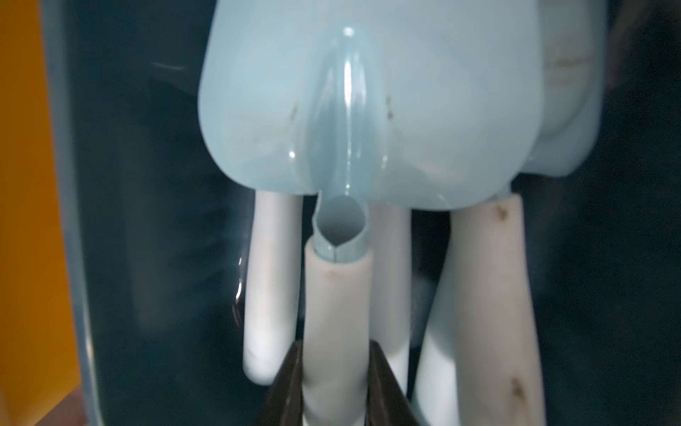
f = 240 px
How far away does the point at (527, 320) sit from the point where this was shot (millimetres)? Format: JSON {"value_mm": 67}
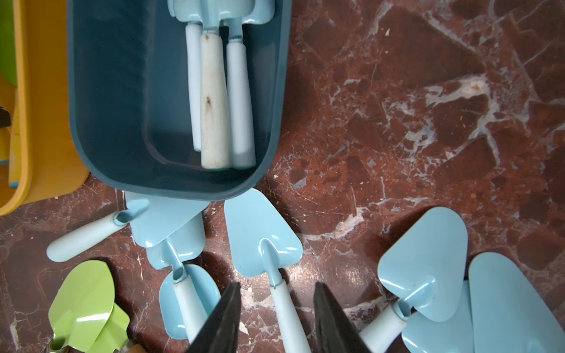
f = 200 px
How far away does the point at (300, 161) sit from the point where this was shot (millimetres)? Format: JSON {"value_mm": 201}
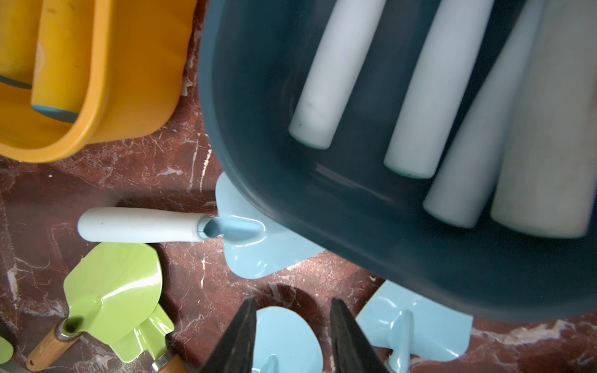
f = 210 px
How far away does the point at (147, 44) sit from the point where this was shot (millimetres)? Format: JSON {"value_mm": 109}
